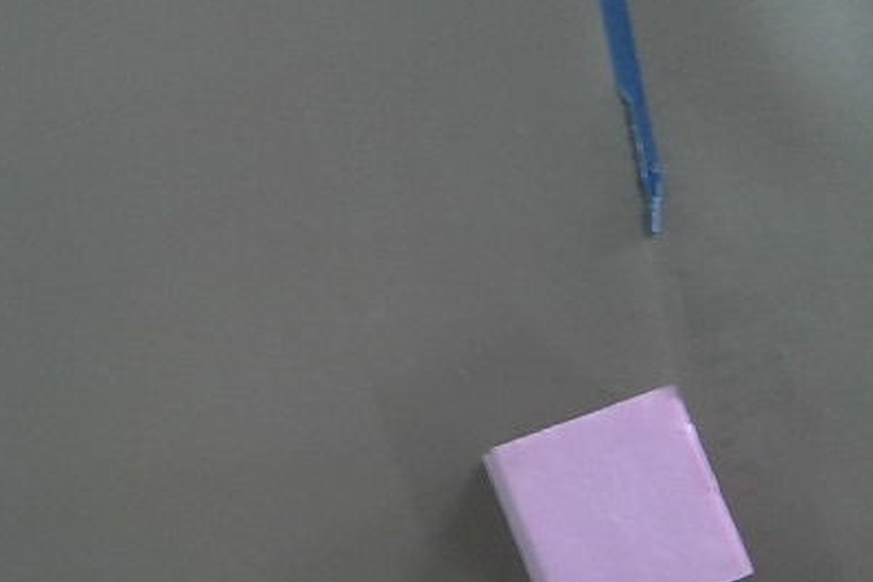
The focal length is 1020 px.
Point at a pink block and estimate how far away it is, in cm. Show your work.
Pixel: (615, 508)
Opposite edges: (520, 547), (714, 478)
Size in pixels = sqrt((714 - 520)^2 + (547 - 478)^2) = 206 px
True size ≈ 6.3 cm
Distance = focal length * true size / size in pixels = 1020 * 6.3 / 206 = 31.2 cm
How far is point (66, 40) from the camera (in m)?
0.426
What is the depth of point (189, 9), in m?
0.420
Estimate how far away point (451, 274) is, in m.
0.392
